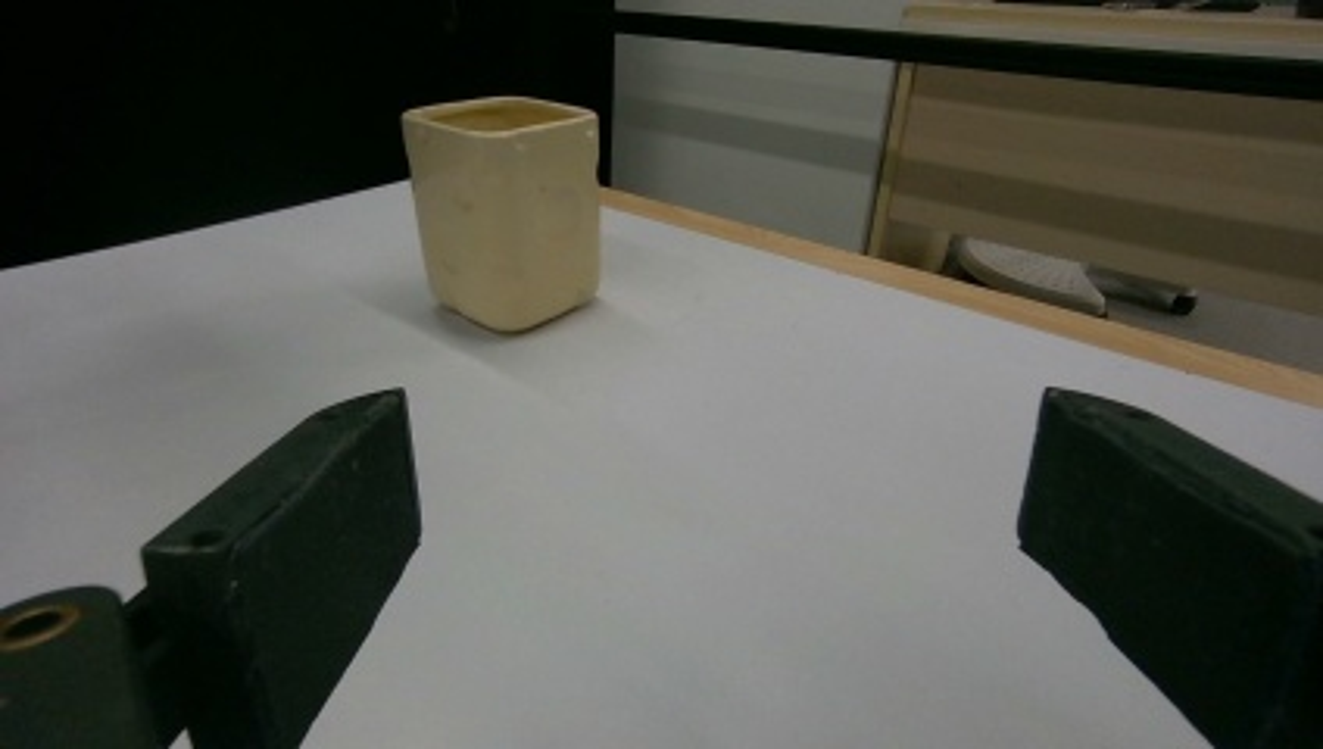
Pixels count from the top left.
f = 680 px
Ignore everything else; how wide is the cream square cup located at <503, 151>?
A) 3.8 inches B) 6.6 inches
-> A
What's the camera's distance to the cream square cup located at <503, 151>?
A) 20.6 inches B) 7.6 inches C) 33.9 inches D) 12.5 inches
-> D
